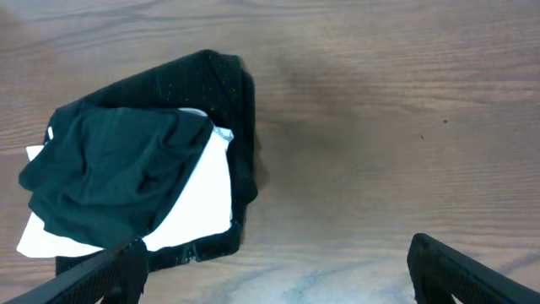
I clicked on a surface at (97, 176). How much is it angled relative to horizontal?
Around 14 deg
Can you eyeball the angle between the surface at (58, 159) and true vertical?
Around 66 deg
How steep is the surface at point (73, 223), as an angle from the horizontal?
Around 18 deg
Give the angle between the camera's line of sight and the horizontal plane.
Around 70 deg
